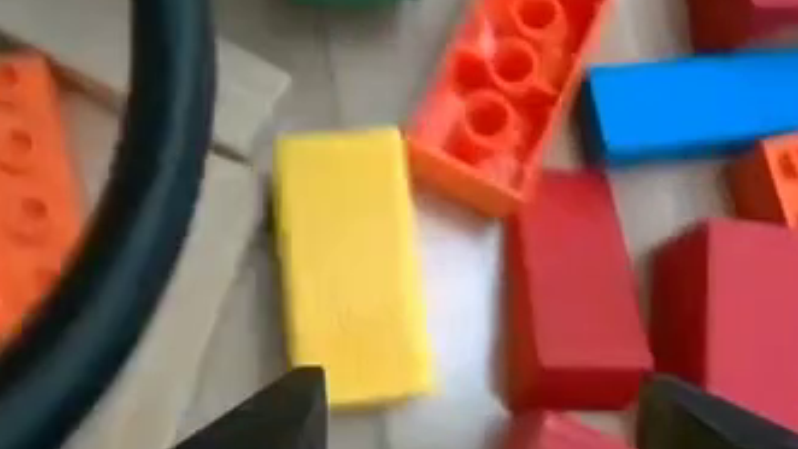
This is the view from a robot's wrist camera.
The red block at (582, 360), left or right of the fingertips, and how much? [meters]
0.03m right
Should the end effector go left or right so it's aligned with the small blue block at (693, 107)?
right
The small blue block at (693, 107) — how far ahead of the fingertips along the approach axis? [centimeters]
11cm
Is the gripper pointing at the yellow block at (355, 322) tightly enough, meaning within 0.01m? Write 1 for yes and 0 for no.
0
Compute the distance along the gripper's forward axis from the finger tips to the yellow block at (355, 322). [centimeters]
6cm
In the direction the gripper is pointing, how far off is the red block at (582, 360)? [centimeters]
6cm
